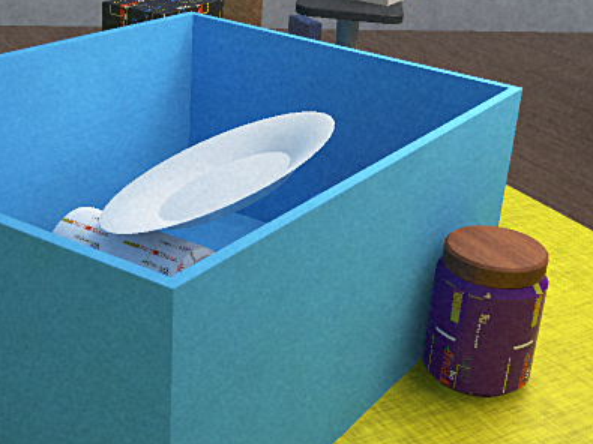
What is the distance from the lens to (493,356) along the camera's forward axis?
2.058 ft

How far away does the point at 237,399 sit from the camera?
1.546 feet

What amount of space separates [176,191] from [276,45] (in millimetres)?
160

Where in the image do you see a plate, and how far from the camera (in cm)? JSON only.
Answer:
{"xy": [218, 174], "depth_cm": 72.8}

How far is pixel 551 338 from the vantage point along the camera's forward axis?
2.379 ft

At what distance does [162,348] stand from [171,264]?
0.242 metres

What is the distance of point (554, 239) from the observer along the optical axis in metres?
0.891

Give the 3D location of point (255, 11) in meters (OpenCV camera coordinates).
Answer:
(-0.113, -0.597, 2.828)

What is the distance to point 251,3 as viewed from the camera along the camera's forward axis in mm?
2812

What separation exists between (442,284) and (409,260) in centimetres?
3.4

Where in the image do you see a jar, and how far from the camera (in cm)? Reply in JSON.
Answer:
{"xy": [485, 311], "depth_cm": 61.5}

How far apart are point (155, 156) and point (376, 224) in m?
0.346

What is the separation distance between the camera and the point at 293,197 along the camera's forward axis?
84.6 cm

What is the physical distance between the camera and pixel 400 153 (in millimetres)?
565

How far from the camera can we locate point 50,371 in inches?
18.01

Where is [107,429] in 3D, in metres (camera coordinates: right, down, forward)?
(-0.085, 0.094, 0.449)
